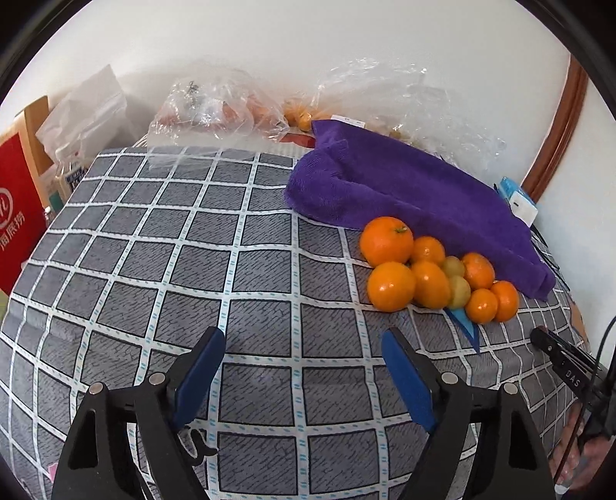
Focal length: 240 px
In this image, the depth of the checked grey cloth near (192, 250) is roughly 15.4 centimeters.
Measured in 3D, the distance from the checked grey cloth near (192, 250) to the purple towel near (404, 180) is 27.6 centimeters.
The distance from the camera to the purple towel near (404, 180) is 28.9 centimeters.
Between the spot at (167, 349) and the spot at (258, 455), the lens is nearest to the spot at (258, 455).
By my estimate, the spot at (253, 135) is 24.8 centimeters from the camera.
Comparing the spot at (381, 416) with the spot at (498, 342), the object at greater depth is the spot at (498, 342).
